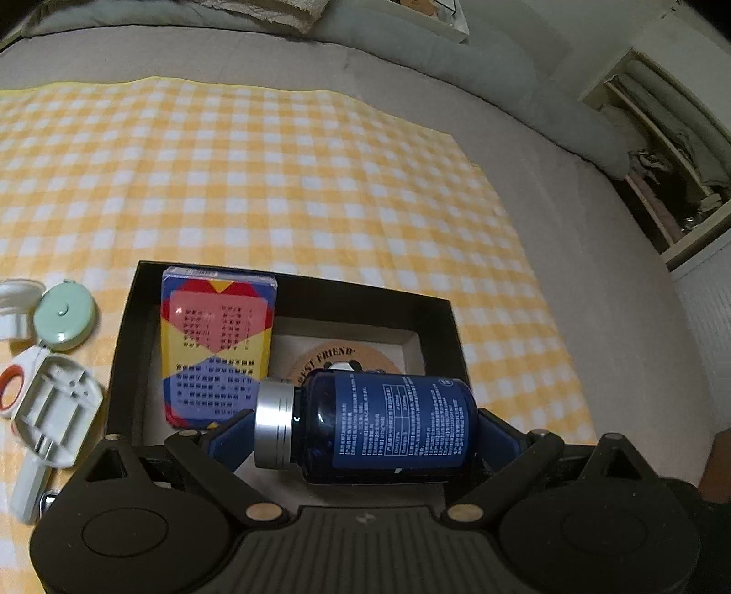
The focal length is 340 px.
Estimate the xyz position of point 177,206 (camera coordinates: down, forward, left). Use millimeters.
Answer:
(-112, 253, 164)

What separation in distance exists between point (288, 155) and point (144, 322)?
0.829ft

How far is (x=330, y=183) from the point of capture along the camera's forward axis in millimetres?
334

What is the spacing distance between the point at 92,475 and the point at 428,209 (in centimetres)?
40.2

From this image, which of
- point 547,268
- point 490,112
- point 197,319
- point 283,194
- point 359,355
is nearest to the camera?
point 197,319

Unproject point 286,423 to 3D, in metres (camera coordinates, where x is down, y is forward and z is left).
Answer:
(0.035, 0.126, 0.030)

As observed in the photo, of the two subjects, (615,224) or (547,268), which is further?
(615,224)

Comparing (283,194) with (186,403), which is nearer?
(186,403)

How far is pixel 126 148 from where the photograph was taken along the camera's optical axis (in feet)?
0.82

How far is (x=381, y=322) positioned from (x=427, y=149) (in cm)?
37.0

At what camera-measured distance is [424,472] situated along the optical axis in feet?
0.41

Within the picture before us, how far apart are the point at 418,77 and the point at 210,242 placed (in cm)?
72.7

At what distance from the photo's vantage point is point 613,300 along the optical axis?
529mm

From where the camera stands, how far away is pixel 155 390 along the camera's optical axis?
185 mm

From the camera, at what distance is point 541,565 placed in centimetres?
4.2

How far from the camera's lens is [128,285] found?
0.21 m

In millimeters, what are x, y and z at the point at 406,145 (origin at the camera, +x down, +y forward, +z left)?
(-275, 442, -62)

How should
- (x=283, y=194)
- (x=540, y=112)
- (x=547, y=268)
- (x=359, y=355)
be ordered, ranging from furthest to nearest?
(x=540, y=112) > (x=547, y=268) > (x=283, y=194) > (x=359, y=355)

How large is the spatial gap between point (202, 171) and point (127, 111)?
16.4cm

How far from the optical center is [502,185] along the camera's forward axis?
53.7 centimetres

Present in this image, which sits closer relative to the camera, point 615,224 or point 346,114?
point 346,114

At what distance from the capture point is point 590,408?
0.36 m

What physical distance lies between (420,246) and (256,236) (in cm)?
16.9
